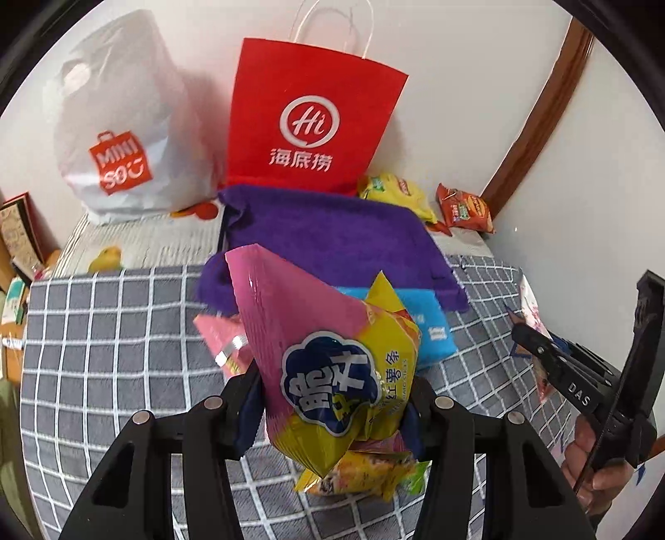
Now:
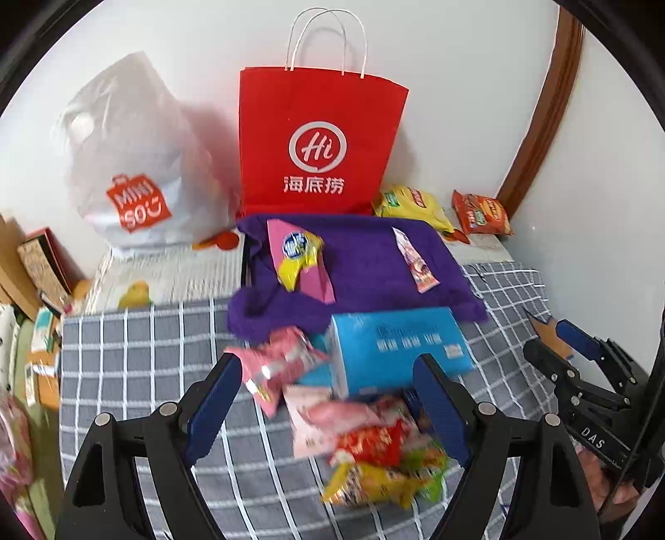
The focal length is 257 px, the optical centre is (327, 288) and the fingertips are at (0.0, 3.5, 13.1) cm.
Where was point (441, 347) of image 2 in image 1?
[425, 328]
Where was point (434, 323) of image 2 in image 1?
[419, 304]
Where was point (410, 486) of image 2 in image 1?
[393, 474]
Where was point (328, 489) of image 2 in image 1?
[302, 477]
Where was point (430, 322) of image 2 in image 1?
[415, 302]
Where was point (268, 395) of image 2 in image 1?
[238, 367]
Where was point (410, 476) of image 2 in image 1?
[392, 463]
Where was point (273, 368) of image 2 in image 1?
[245, 340]
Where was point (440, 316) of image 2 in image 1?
[425, 298]
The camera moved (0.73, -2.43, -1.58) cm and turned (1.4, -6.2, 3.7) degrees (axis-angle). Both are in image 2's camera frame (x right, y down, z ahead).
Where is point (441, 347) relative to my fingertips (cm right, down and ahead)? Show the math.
In image 1: (425, 328)
Lens distortion: too large to triangulate
Estimated depth ≈ 26.0 cm
Right of the camera ≈ 12.6 cm
Down from the camera ≈ 6.5 cm
Offset = (right, down, depth) − fingertips = (12.6, 6.5, 26.0) − (0.0, 3.5, 13.1) = (12.6, 3.0, 12.9) cm
Would the fingertips close on that exact spot? no
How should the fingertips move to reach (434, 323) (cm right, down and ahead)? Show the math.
In image 1: (419, 304)
Lens distortion: too large to triangulate
Estimated depth ≈ 27.9 cm
Right of the camera ≈ 12.4 cm
Down from the camera ≈ 4.1 cm
Offset = (right, down, depth) − fingertips = (12.4, 4.1, 27.9) − (0.0, 3.5, 13.1) = (12.4, 0.6, 14.8) cm
Would the fingertips close on that exact spot? no
